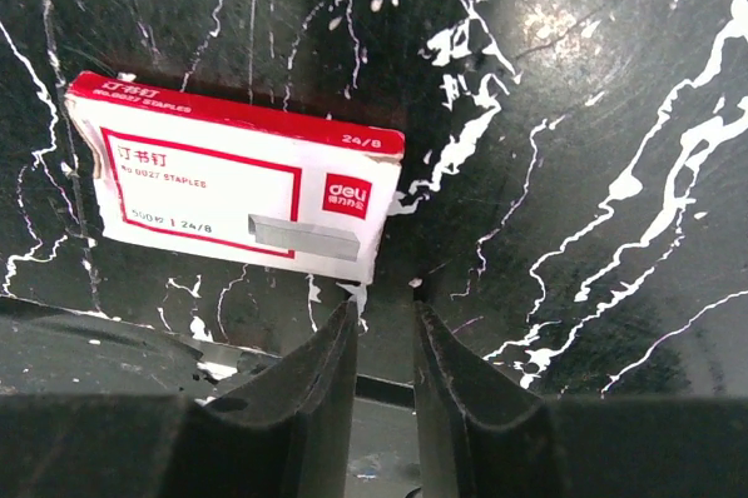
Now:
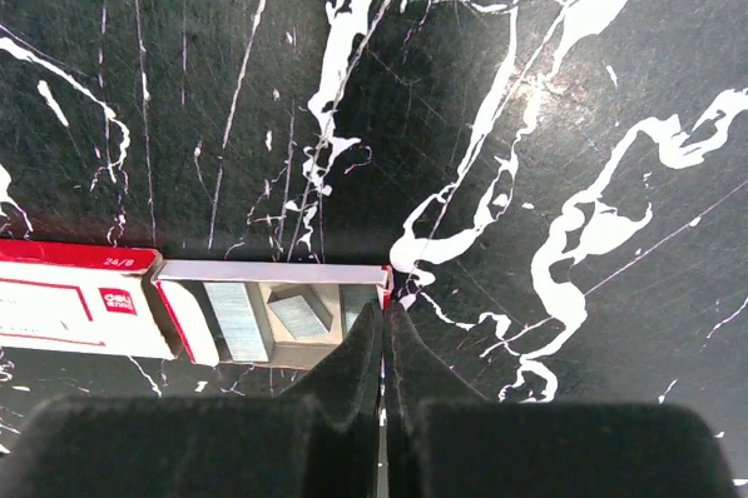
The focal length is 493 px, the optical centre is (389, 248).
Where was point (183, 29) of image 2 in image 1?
out of view
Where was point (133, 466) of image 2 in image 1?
on the gripper
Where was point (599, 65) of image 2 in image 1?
out of view
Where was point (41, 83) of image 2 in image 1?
out of view
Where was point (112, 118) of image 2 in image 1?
out of view
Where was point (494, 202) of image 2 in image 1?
out of view
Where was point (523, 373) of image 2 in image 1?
[725, 45]
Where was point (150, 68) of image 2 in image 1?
out of view
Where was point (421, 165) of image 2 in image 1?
out of view
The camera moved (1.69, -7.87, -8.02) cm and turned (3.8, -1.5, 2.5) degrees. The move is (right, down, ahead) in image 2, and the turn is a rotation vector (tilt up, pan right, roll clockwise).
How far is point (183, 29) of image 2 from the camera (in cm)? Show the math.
In image 1: out of view, so can't triangulate
Depth ≈ 10.4 cm
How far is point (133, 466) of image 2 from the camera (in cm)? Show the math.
In image 1: it moves with the camera, so can't triangulate
Depth ≈ 3.0 cm
